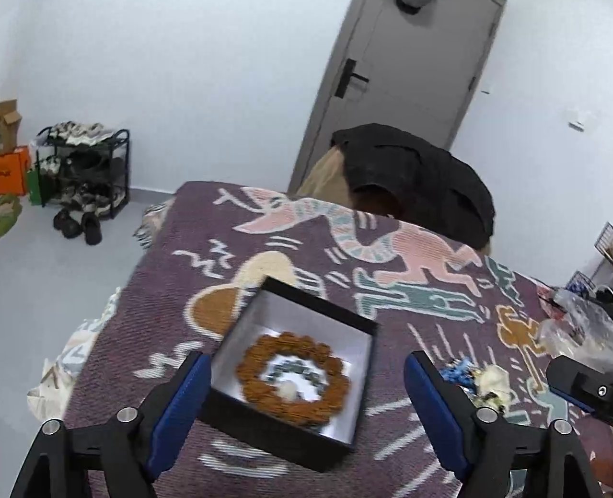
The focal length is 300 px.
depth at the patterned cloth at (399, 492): 16 cm
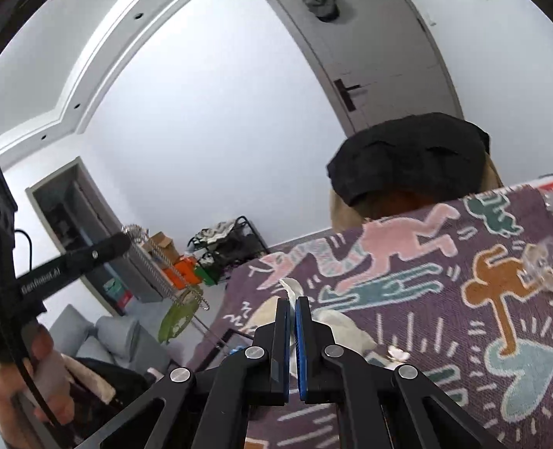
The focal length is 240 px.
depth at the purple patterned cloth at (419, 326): 26 cm
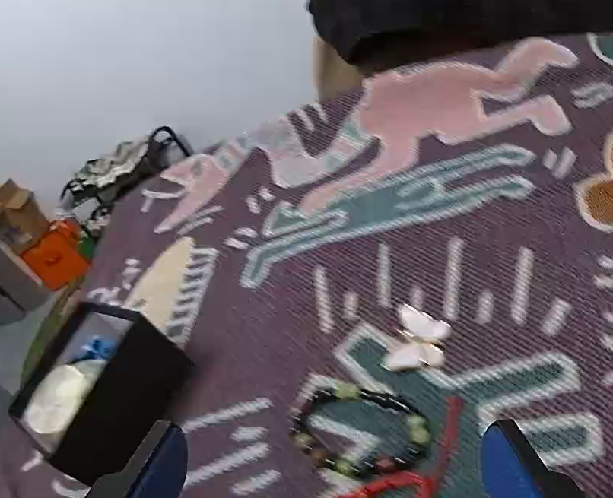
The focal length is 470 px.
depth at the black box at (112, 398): 27 cm
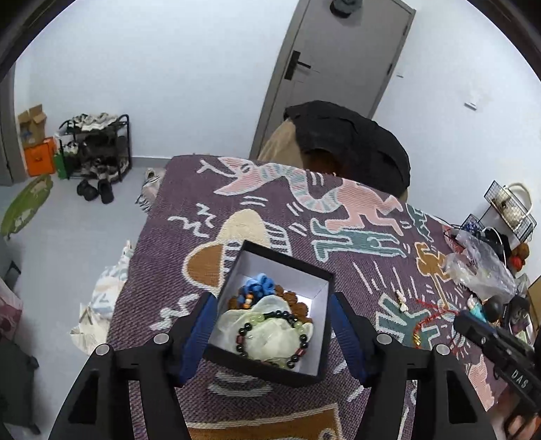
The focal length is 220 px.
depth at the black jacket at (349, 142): 63 cm
